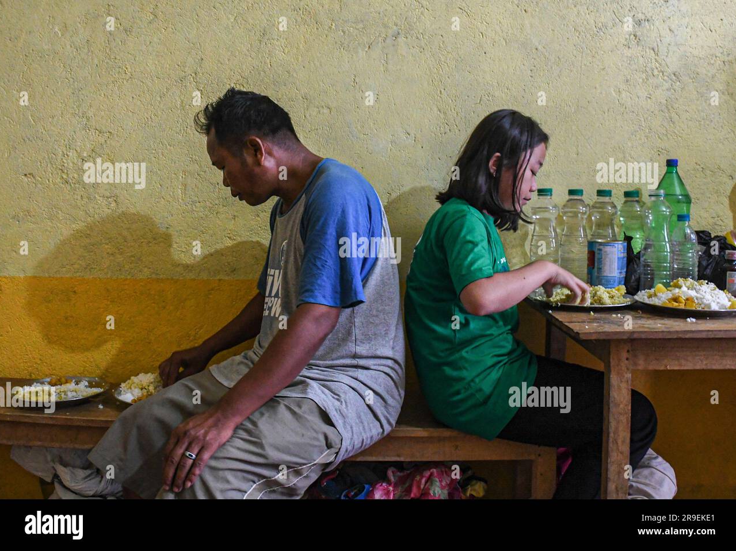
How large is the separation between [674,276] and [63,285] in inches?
91.1

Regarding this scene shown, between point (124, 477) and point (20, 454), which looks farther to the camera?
point (20, 454)

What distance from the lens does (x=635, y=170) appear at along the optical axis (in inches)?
96.1

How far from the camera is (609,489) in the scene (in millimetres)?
1763

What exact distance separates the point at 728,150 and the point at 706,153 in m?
0.09

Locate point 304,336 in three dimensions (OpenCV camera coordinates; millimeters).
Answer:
(-170, 164, 1669)

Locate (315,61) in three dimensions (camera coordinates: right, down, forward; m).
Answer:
(-0.20, -0.81, 2.37)

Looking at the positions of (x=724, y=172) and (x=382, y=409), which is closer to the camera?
(x=382, y=409)

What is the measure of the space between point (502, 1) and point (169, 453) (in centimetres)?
197

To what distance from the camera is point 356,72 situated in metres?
2.38

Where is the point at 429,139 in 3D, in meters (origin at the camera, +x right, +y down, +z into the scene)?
(0.24, -0.52, 2.41)

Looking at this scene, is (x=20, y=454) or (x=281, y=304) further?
(x=20, y=454)

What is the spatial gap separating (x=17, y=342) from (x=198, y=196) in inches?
37.0

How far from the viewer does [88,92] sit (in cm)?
241

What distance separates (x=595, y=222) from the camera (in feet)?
7.90

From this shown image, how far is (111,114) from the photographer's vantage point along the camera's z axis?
241cm

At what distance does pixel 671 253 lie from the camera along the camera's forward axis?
2.28 metres

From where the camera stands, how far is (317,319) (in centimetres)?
168

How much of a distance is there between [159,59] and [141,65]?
0.07 m

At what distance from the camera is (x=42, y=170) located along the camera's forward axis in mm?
2442

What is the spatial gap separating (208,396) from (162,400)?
13 centimetres
